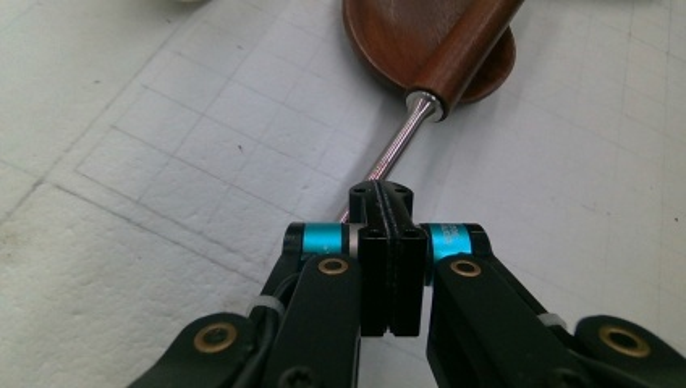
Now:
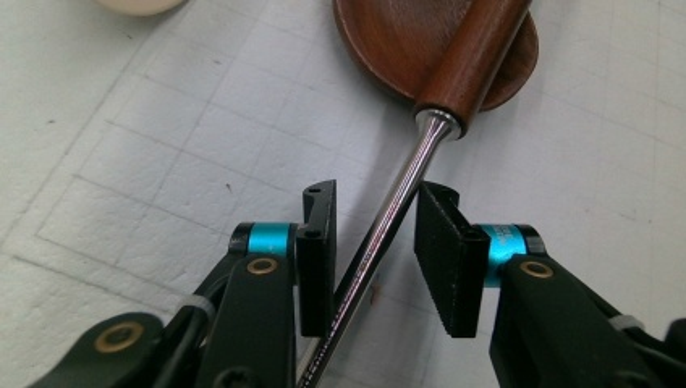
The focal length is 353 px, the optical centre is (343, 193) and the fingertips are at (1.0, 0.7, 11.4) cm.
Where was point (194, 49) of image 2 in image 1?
[221, 35]
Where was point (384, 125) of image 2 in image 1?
[379, 111]
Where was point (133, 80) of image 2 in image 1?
[168, 55]
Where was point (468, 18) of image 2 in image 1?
[456, 27]
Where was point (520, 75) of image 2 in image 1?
[498, 77]
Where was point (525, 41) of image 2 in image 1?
[504, 50]
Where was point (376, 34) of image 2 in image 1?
[377, 35]
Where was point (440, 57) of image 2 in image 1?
[430, 56]
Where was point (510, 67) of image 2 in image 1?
[490, 70]
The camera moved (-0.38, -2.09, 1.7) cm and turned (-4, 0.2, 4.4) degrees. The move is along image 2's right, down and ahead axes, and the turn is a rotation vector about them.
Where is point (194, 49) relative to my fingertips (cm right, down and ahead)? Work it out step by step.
In image 1: (221, 35)
Lens distortion: small
With the camera's turn undone = (221, 35) rotated by (4, -0.2, -4.4) degrees = (202, 15)
Shift in y = 15 - 49 = -34 px
Pixels from centre = 15 - 193 = -178 px
Depth = (focal length * move down - pixels from centre * move ahead) / shift = (353 * (-2.09) - (-178) * 1.7) / (-34) = (-737.77 - (-302.6)) / (-34) = -435.17 / (-34) = 12.8 cm
Right of the camera = (x - centre x) * depth / focal length = (194 - 343) * 12.8 / 353 = -5.4 cm
Down from the camera = (y - centre y) * depth / focal length = (49 - 193) * 12.8 / 353 = -5.2 cm
From the fingertips = (right, down, depth) - fingertips = (-5.4, -5.2, 12.8) - (1.0, 0.7, 11.4) = (-6.4, -5.9, 1.4) cm
Between the fingers? no
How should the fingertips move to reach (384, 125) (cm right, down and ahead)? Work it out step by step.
In image 1: (379, 111)
Lens distortion: small
With the camera's turn undone = (379, 111) rotated by (4, -0.2, -4.4) degrees = (371, 82)
Shift in y = 82 - 125 = -43 px
Pixels from centre = 82 - 193 = -111 px
Depth = (focal length * move down - pixels from centre * move ahead) / shift = (353 * (-2.09) - (-111) * 1.7) / (-43) = (-737.77 - (-188.7)) / (-43) = -549.07 / (-43) = 12.8 cm
Right of the camera = (x - centre x) * depth / focal length = (384 - 343) * 12.8 / 353 = 1.5 cm
Down from the camera = (y - centre y) * depth / focal length = (125 - 193) * 12.8 / 353 = -2.5 cm
From the fingertips = (right, down, depth) - fingertips = (1.5, -2.5, 12.8) - (1.0, 0.7, 11.4) = (0.5, -3.2, 1.4) cm
Between the fingers? no
